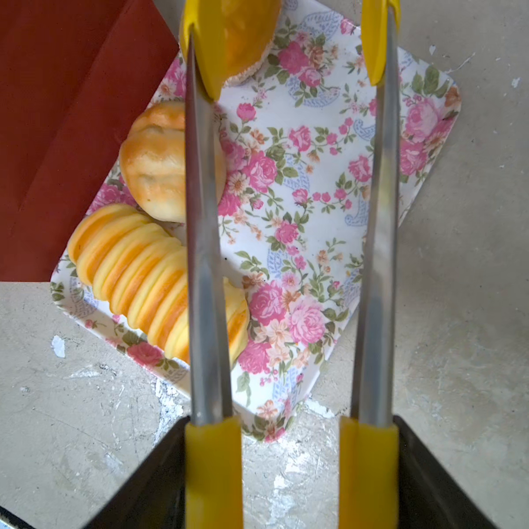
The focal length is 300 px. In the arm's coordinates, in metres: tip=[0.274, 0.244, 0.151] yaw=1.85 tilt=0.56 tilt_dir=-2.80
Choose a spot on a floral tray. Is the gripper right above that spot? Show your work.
Floral tray: at (296, 120)
Spot straight below the gripper: (295, 351)
Offset right in the picture: about -0.001 m
Offset up in the picture: about 0.174 m
Picture right, in the arm's axes = (cos(yaw), sin(yaw)) = (cos(1.85), sin(1.85)) = (-0.276, 0.961)
Picture up, in the arm's axes = (-sin(yaw), cos(yaw)) = (-0.961, -0.276)
Move = offset right * picture right + offset up * picture up = -0.001 * (-0.276, 0.961) + 0.174 * (-0.961, -0.276) = (-0.167, -0.049) m
Target = tip + move = (0.274, 0.244) + (-0.167, -0.049) = (0.107, 0.195) m
Distance to move = sqrt((-0.167)^2 + (-0.049)^2) = 0.174 m
Lined up (within 0.02 m)? 0.174 >= 0.02, so no
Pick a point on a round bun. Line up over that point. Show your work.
Round bun: at (152, 158)
Spot straight below the gripper: (295, 351)
Offset right in the picture: about -0.095 m
Offset up in the picture: about 0.124 m
Picture right, in the arm's axes = (cos(yaw), sin(yaw)) = (cos(1.85), sin(1.85)) = (-0.276, 0.961)
Picture up, in the arm's axes = (-sin(yaw), cos(yaw)) = (-0.961, -0.276)
Move = offset right * picture right + offset up * picture up = -0.095 * (-0.276, 0.961) + 0.124 * (-0.961, -0.276) = (-0.093, -0.126) m
Target = tip + move = (0.274, 0.244) + (-0.093, -0.126) = (0.181, 0.118) m
Distance to move = sqrt((-0.093)^2 + (-0.126)^2) = 0.157 m
Already lined up (within 0.02 m)? 0.157 >= 0.02, so no
